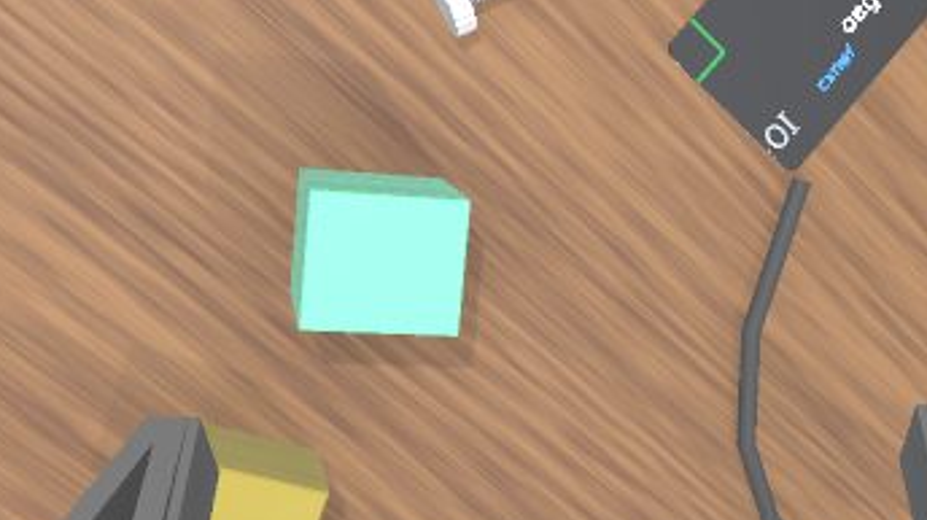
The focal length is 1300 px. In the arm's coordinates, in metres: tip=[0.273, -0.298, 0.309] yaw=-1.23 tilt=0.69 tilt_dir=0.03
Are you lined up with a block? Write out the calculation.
Block: at (378, 254)
Spot straight below the gripper: (339, 157)
Gap right in the image ≈ 0.005 m
Gap up in the image ≈ -0.018 m
Image right, in the arm's axes = (cos(yaw), sin(yaw)) = (cos(-1.23), sin(-1.23)) = (0.334, -0.942)
Image up, in the arm's axes = (-sin(yaw), cos(yaw)) = (0.942, 0.334)
Move = gap right × image right + gap up × image up = 0.005 × (0.334, -0.942) + (-0.018) × (0.942, 0.334) = (-0.015, -0.011) m
New position = tip + move = (0.273, -0.298) + (-0.015, -0.011) = (0.258, -0.309) m
Length of the move = √((-0.015)² + (-0.011)²) = 0.019 m
Lined up (within 0.02 m)? 0.019 < 0.02, so yes
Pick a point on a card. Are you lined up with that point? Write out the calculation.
Card: at (823, 1)
Spot straight below the gripper: (339, 157)
Gap right in the image ≈ 0.139 m
Gap up in the image ≈ 0.040 m
Image right, in the arm's axes = (cos(yaw), sin(yaw)) = (cos(-1.23), sin(-1.23)) = (0.334, -0.942)
Image up, in the arm's axes = (-sin(yaw), cos(yaw)) = (0.942, 0.334)
Move = gap right × image right + gap up × image up = 0.139 × (0.334, -0.942) + 0.040 × (0.942, 0.334) = (0.084, -0.118) m
New position = tip + move = (0.273, -0.298) + (0.084, -0.118) = (0.357, -0.416) m
Length of the move = √(0.084² + (-0.118)²) = 0.145 m
Lined up (within 0.02 m)? 0.145 ≥ 0.02, so no
